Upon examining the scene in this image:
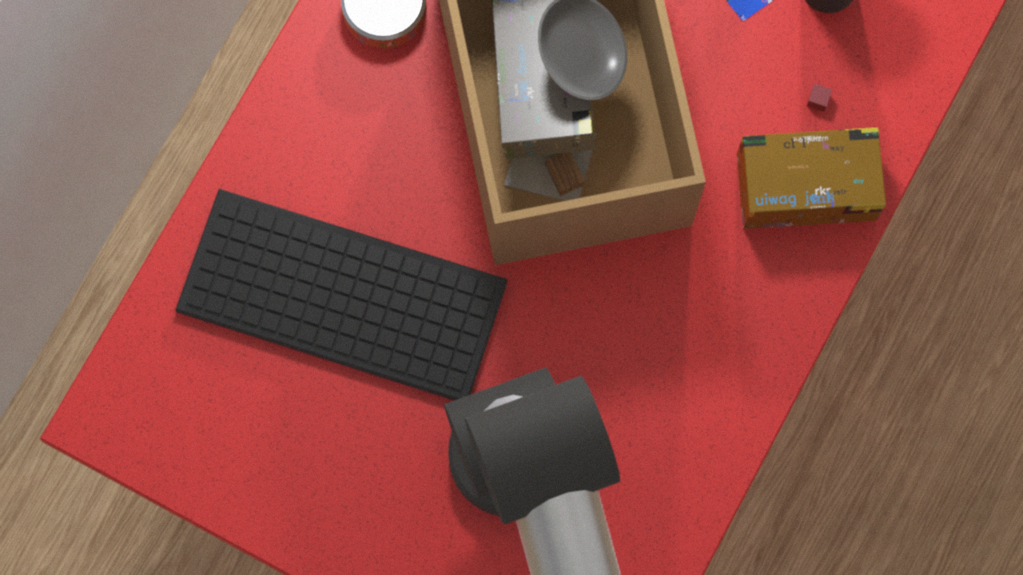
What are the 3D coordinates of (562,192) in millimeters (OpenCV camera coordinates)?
(50, -94, 2545)

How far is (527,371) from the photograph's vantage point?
2526mm

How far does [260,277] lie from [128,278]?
0.71 metres

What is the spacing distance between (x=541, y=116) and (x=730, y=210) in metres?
0.22

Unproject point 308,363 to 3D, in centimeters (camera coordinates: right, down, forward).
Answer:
(-19.9, 7.5, 252.6)

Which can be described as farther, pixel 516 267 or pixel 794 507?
pixel 794 507

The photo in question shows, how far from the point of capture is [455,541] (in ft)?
8.16

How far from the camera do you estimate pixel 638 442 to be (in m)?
2.51

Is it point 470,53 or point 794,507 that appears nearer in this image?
point 470,53

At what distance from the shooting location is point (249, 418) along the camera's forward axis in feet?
8.25

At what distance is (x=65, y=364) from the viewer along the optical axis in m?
3.18

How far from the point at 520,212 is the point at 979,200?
1023 millimetres

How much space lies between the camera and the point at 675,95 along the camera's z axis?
2.42 metres

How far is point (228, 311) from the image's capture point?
99.19 inches

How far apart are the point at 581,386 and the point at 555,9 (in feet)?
1.79

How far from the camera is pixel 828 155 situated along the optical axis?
2.51 metres
